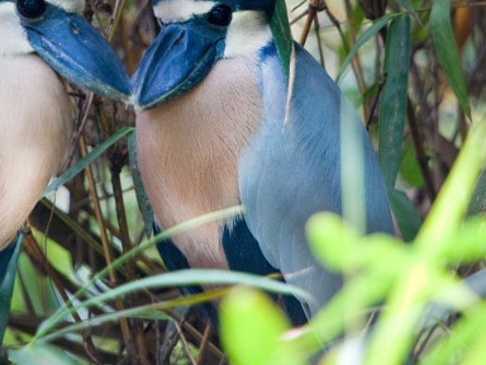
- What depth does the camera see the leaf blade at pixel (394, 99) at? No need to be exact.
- 161 cm
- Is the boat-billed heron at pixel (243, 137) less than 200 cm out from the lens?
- yes
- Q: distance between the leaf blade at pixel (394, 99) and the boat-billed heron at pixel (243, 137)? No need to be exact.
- 14 cm
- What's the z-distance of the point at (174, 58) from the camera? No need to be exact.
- 157 cm
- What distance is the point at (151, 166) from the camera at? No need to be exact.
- 161 cm
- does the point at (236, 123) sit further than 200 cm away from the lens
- no
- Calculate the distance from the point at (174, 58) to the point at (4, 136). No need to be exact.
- 16 cm
